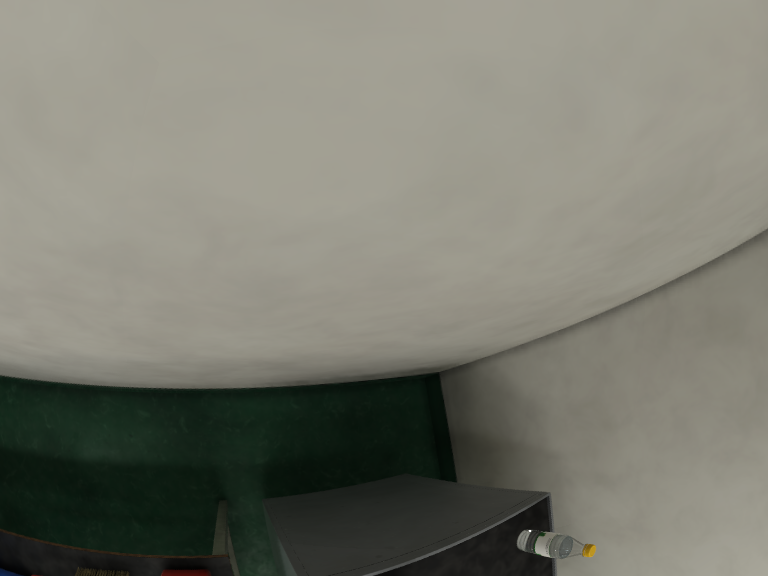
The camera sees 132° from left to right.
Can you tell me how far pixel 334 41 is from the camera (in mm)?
113

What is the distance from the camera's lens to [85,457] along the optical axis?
2.956 feet

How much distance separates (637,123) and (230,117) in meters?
0.26

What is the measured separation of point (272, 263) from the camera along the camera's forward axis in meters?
0.30

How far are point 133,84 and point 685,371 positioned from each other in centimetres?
113.2

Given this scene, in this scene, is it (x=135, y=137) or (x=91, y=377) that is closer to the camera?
(x=135, y=137)

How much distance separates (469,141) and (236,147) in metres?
0.14

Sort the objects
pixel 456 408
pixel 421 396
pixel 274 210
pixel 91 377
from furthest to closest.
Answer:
pixel 421 396 > pixel 456 408 > pixel 91 377 > pixel 274 210

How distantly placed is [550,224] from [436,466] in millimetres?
1682

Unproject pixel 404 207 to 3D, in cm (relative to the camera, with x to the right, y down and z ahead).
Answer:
(1.5, -6.1, 24.6)

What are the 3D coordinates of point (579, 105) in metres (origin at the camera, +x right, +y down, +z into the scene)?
(0.119, -0.111, 0.156)

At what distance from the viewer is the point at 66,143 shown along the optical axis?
11.2cm

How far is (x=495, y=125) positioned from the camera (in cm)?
17.3

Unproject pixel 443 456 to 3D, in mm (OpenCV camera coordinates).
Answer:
(317, 899, 1598)

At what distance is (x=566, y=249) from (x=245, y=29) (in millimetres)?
397

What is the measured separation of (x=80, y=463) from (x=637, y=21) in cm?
189.5

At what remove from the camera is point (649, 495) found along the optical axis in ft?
2.11

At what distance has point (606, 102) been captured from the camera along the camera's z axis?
15.2cm

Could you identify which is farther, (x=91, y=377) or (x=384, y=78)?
(x=91, y=377)

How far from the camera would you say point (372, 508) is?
922 millimetres

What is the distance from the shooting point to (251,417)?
1343mm

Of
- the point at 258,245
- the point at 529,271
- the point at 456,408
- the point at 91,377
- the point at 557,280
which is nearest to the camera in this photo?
the point at 258,245
